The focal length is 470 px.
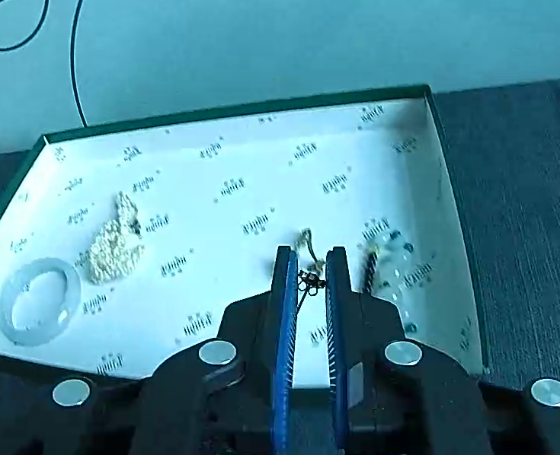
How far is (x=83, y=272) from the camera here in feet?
1.015

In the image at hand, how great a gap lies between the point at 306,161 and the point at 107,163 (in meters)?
0.177

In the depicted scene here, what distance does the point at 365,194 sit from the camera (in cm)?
30.1

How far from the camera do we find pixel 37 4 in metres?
0.355

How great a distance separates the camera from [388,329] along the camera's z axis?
8.5cm

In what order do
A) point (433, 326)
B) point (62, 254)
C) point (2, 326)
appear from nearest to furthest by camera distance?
point (433, 326), point (2, 326), point (62, 254)

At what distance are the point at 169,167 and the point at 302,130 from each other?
11.0cm

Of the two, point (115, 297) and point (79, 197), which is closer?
point (115, 297)

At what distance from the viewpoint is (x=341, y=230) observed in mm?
287

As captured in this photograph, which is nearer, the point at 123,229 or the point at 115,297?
the point at 115,297

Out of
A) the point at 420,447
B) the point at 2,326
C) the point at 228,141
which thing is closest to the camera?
the point at 420,447

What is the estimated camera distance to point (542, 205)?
0.262m

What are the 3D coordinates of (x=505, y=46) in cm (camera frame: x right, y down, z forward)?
(20.1, -15.6, 35.9)

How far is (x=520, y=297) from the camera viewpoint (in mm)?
230

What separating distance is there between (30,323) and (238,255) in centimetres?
15.5

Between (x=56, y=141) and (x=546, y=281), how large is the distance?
1.291 feet

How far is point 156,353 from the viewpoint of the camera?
258 mm

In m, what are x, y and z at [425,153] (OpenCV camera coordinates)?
(0.100, -0.050, 0.310)

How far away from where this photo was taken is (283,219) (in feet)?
0.997

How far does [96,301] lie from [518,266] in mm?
260

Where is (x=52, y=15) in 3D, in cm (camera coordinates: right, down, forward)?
(-21.4, -18.5, 36.4)

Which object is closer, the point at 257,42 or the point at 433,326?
the point at 433,326

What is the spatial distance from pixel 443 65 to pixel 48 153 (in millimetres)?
366
